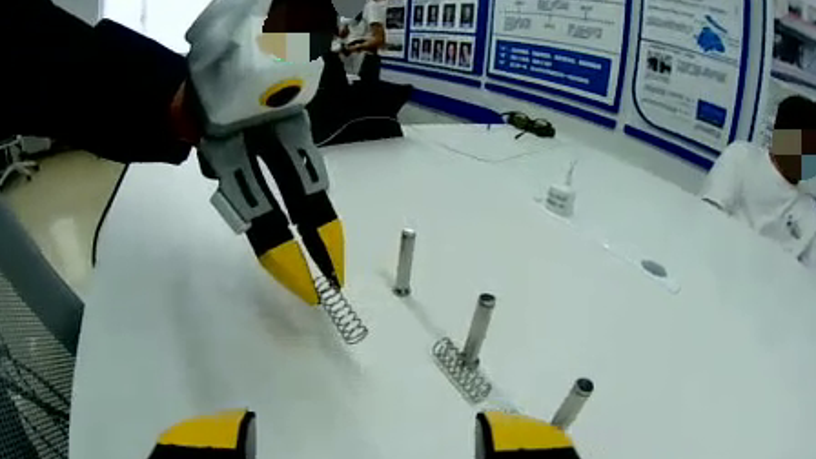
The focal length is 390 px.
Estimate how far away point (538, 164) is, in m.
0.727
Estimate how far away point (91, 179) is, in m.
2.664
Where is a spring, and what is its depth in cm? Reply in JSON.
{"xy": [334, 303], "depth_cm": 25.0}
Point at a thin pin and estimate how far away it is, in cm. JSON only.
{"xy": [407, 232], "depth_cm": 30.3}
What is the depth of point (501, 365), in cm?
25.4
